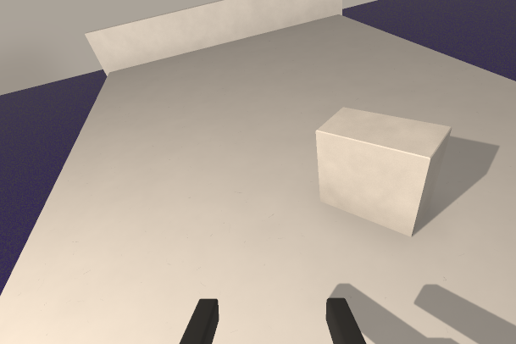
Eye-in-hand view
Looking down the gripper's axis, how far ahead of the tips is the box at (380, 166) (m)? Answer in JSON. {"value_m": 0.112}
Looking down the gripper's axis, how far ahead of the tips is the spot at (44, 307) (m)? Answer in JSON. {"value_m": 0.122}
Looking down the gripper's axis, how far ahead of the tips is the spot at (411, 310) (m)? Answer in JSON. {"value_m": 0.067}
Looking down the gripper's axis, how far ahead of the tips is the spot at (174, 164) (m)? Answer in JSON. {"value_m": 0.307}
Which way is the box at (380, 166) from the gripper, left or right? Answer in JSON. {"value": "right"}
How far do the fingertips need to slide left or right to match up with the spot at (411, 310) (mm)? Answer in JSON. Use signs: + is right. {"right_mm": 110}
